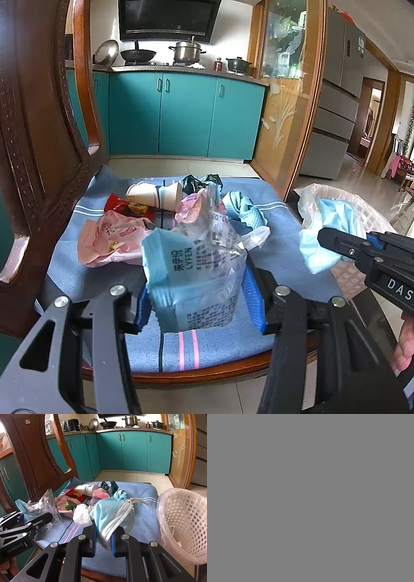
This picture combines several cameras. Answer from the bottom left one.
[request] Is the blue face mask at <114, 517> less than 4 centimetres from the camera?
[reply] Nope
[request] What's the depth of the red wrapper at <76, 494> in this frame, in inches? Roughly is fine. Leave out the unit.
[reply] 15
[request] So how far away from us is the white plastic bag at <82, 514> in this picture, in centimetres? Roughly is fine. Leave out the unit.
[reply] 23
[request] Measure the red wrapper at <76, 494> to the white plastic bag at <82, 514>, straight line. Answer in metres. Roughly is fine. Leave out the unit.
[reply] 0.16
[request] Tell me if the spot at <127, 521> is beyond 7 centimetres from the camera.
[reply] Yep
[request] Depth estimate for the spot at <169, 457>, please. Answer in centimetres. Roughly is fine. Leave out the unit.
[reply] 115
